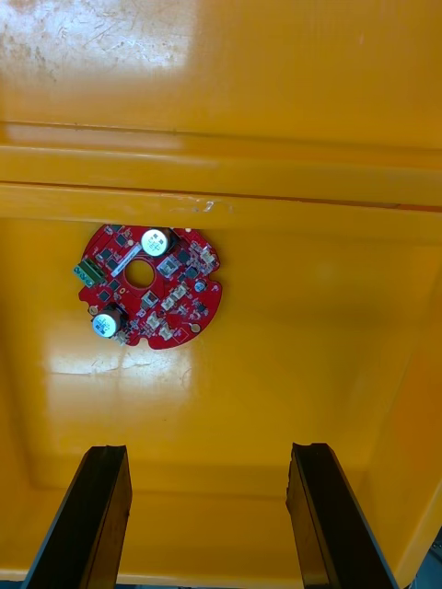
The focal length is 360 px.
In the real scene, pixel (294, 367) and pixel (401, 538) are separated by 14.9cm, point to point.
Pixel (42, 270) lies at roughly 23.9cm from the camera.
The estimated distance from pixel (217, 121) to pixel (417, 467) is 26.5cm.
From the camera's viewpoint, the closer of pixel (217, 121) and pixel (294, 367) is pixel (217, 121).
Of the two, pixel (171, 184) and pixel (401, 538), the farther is pixel (401, 538).
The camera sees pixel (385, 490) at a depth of 28.8cm.
